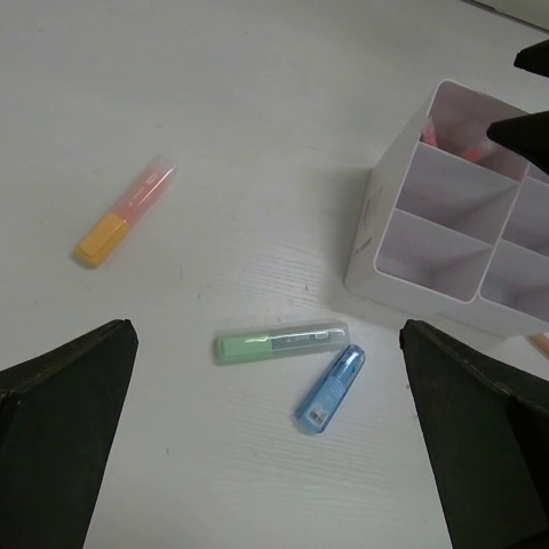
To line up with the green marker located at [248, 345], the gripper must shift left.
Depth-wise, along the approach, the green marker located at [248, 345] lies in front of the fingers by 112 mm.
